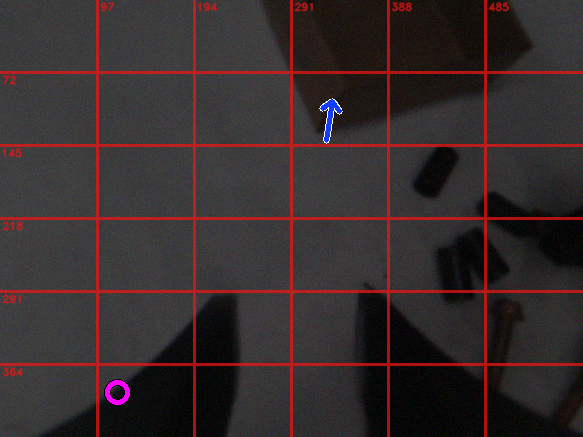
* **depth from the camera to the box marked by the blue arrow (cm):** 27.0
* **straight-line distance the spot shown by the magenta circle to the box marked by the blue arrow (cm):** 22.2
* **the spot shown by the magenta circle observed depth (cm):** 7.3
